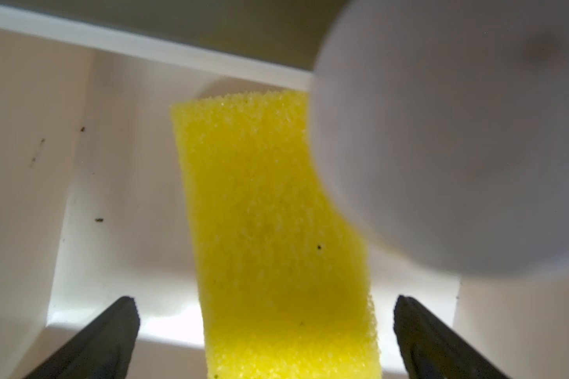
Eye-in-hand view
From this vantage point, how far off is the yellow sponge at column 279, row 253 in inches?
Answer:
4.0 in
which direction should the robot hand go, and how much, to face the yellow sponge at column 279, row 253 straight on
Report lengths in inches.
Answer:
right by 0.1 in; up by 0.5 in
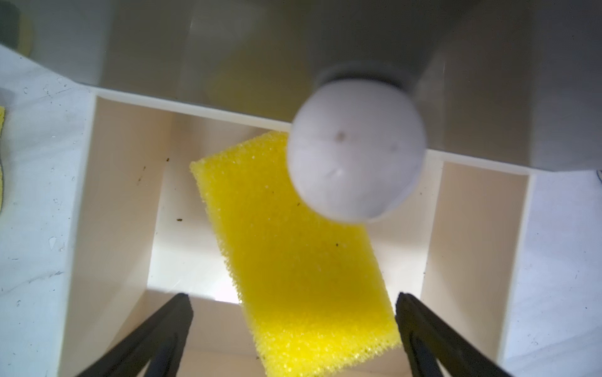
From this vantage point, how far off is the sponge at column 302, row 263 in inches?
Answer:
3.9 in
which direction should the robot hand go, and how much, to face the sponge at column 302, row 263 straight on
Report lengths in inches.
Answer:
right by 0.1 in; up by 0.5 in
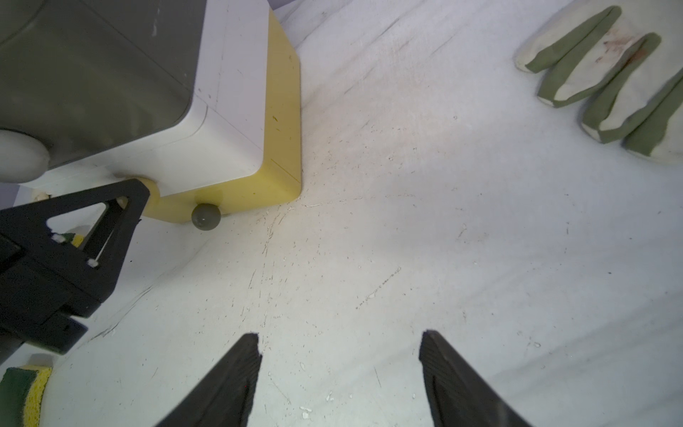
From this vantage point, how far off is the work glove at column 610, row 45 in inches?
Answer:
8.0 in
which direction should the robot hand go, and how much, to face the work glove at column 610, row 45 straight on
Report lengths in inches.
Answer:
right by 9.1 in; up by 4.4 in
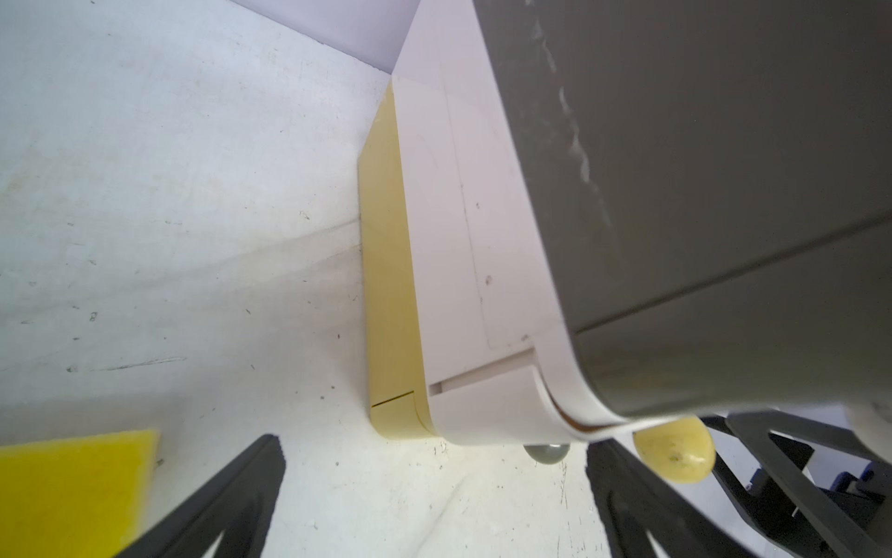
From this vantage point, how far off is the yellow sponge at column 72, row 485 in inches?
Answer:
4.3 in
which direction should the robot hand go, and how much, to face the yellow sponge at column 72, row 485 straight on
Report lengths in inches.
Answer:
left by 5.0 in; down by 0.9 in
